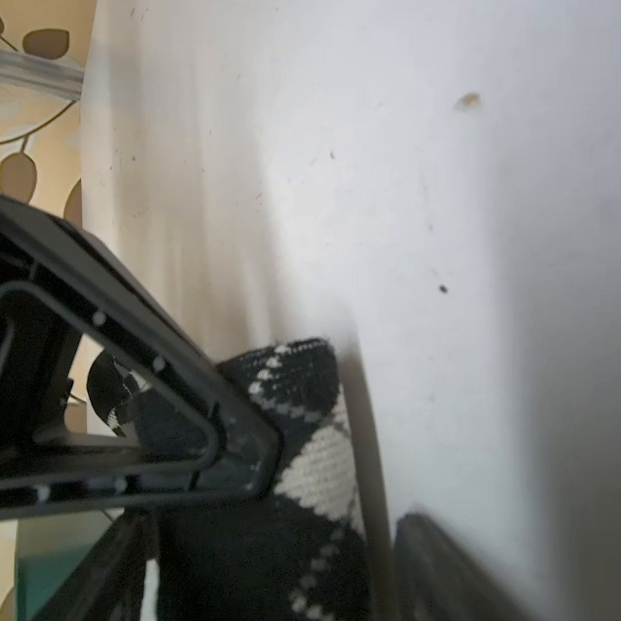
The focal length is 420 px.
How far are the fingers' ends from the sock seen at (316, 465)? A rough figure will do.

0.02 m

